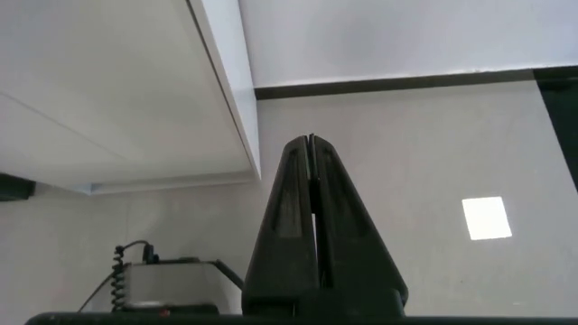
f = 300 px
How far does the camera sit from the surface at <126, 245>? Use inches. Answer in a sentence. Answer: It's 30.0 inches away.
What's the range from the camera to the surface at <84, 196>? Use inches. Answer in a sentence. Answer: It's about 30.7 inches away.
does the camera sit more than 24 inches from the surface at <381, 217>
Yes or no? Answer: yes
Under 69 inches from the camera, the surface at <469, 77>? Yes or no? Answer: yes
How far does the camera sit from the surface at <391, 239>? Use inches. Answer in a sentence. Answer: The surface at <391, 239> sits about 31.1 inches away.
